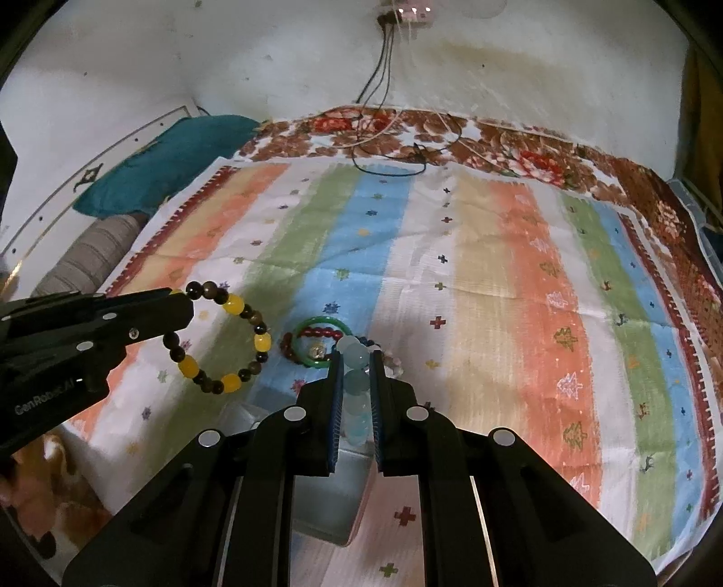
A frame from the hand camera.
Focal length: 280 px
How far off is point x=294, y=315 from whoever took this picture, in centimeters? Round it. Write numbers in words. thirty-seven centimetres
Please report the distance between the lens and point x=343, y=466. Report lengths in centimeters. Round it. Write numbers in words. twenty-three centimetres
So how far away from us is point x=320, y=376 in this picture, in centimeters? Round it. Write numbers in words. thirty-one centimetres
